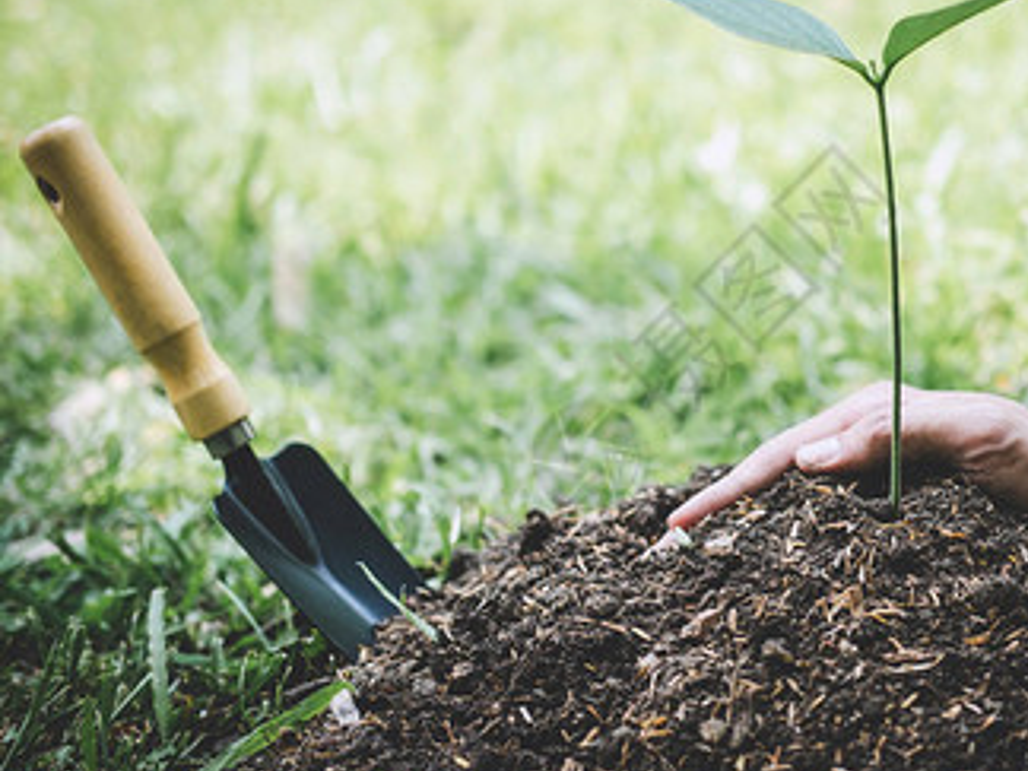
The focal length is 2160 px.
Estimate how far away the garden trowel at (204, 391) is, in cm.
85.8
